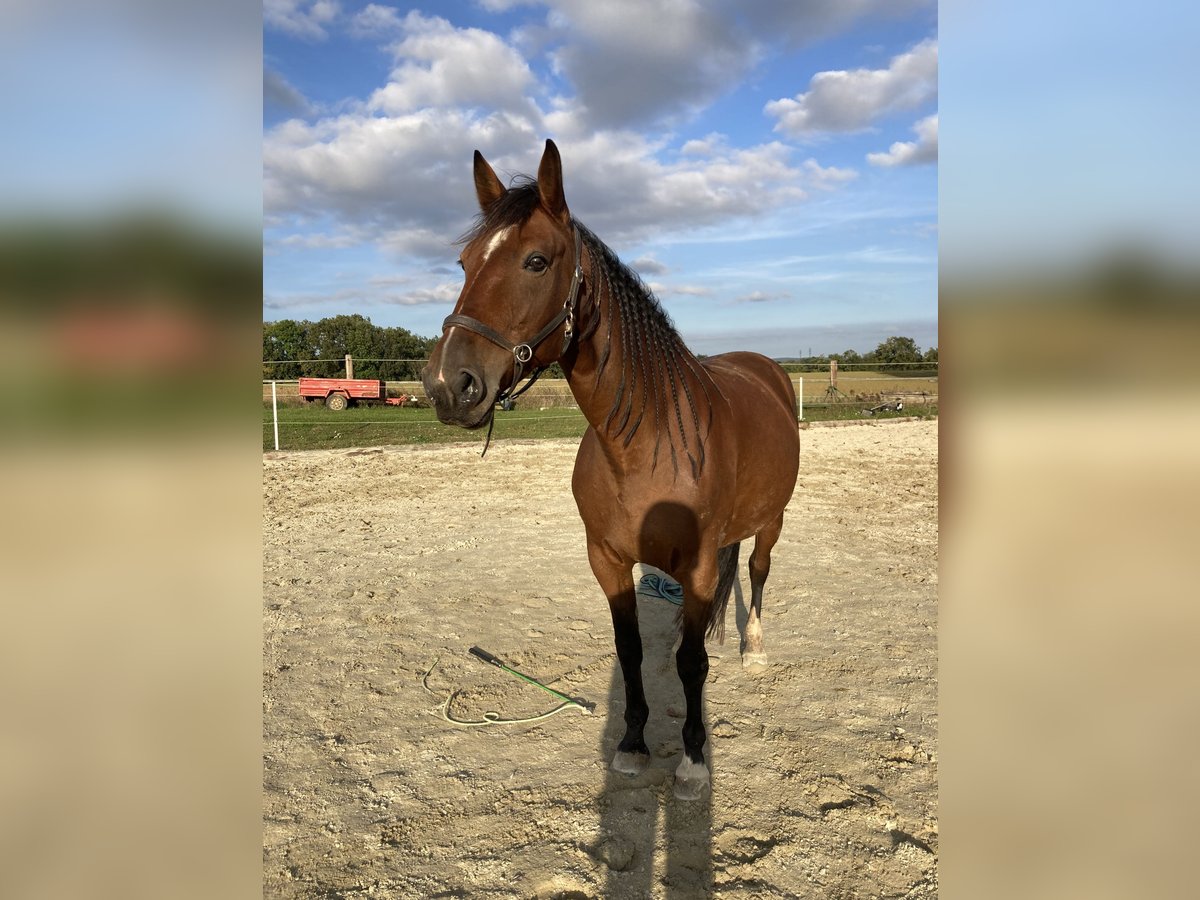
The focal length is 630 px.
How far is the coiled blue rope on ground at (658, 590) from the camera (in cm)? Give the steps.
Endpoints: (638, 581), (682, 595)
Actual size ≈ 38.6 cm
Size in the image = √((682 - 638)² + (595 - 581)²) = 46 px
Distance from the camera = focal length × actual size / size in the image = 630 × 38.6 / 46 = 528.7 cm
